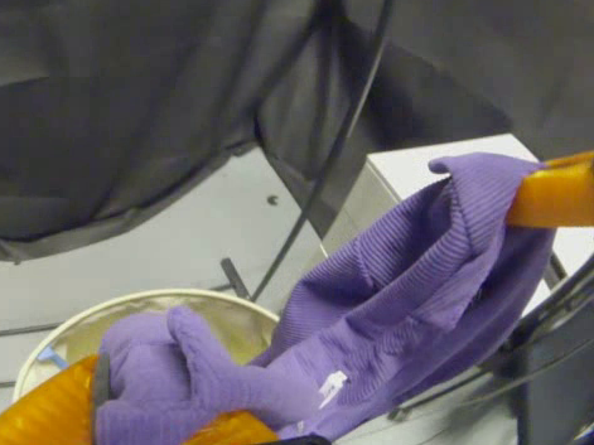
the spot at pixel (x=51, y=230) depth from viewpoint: 974 mm
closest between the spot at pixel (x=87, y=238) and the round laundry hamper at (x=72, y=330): the round laundry hamper at (x=72, y=330)
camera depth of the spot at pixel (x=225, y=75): 1022 mm
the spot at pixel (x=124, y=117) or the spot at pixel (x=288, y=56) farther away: the spot at pixel (x=288, y=56)
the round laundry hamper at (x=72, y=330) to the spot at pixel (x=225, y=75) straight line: 861 mm
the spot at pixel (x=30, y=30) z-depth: 590 mm
